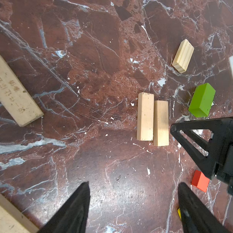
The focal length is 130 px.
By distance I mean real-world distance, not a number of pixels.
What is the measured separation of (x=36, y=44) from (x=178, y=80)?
0.246m

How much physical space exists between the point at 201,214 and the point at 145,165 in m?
0.168

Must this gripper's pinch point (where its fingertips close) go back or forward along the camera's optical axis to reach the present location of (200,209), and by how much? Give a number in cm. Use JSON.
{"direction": "back", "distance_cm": 3.1}

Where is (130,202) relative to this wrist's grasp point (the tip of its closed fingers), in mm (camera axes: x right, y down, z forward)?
(11, 80, 118)

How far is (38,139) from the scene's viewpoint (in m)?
0.180

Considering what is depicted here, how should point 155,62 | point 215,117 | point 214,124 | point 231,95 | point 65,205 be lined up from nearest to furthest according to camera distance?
1. point 65,205
2. point 214,124
3. point 155,62
4. point 215,117
5. point 231,95

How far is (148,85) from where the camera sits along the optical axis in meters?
0.235

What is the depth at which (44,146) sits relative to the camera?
0.181 m

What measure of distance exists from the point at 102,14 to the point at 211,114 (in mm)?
302

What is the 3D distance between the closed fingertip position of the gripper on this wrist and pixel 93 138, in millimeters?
117

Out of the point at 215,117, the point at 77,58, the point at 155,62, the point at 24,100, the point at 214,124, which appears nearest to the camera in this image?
the point at 214,124

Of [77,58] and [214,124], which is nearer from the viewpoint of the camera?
[214,124]

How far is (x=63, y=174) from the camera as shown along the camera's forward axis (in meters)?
0.185

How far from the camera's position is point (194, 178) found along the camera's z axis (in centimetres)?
25.2

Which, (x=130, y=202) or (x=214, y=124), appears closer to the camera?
(x=214, y=124)

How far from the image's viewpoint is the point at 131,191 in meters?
0.213

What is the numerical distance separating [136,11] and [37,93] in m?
0.210

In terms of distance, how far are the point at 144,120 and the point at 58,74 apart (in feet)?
0.456

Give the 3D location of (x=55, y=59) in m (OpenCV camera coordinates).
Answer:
(-0.081, -0.072, 0.191)

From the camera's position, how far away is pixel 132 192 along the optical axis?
21.4 centimetres

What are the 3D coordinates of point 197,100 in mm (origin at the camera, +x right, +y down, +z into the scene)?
(169, -30, 249)

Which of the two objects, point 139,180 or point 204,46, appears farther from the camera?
point 204,46

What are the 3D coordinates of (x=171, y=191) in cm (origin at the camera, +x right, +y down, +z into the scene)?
(10.7, 13.4, 23.8)

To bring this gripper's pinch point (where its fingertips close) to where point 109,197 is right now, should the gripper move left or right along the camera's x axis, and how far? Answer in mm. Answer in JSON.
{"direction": "left", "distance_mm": 22}

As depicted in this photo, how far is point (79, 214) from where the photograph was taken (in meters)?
0.082

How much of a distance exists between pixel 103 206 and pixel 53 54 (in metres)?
0.213

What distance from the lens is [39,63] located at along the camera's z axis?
18.6 centimetres
